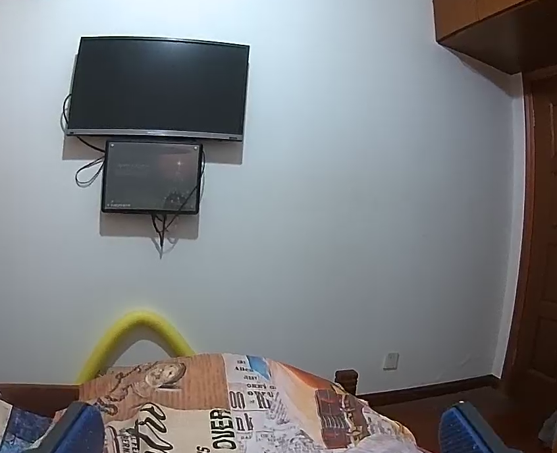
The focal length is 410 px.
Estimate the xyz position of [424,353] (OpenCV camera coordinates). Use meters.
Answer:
(0.822, 0.687, 2.068)

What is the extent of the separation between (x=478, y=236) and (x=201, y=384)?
75.44 inches

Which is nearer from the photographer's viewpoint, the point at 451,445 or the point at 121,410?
the point at 451,445

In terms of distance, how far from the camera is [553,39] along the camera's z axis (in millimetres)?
1573

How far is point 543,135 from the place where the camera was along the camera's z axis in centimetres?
201.1

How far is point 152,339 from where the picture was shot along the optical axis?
1603 mm

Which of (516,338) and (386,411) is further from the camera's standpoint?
(516,338)

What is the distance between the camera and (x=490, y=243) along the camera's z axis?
218.6 centimetres

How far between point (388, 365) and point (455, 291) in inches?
22.64

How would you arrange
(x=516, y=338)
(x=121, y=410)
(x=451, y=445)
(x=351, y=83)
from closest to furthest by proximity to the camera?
1. (x=451, y=445)
2. (x=121, y=410)
3. (x=351, y=83)
4. (x=516, y=338)

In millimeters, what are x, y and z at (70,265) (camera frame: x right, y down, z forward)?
(-854, 134, 1509)

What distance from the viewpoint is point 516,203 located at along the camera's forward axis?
87.28 inches

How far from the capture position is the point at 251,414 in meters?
0.722

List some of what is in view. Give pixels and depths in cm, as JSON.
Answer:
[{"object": "yellow foam arch", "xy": [134, 337], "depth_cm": 157.9}, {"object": "cloth", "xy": [200, 446], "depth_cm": 59.2}]

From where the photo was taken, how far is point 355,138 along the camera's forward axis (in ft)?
6.162

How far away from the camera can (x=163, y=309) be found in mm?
1631

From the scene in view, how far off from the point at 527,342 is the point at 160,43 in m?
2.476

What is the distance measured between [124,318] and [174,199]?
537 millimetres
